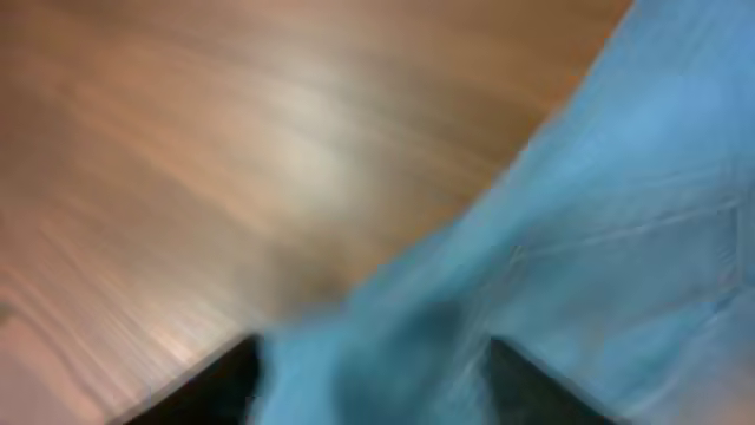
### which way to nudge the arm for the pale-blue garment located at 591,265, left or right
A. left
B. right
B

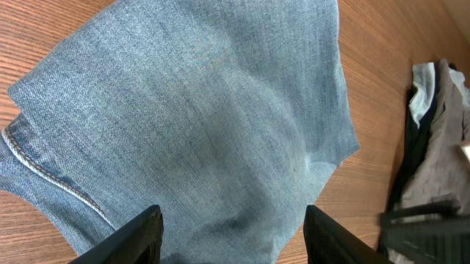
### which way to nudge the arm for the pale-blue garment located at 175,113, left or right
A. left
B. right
A

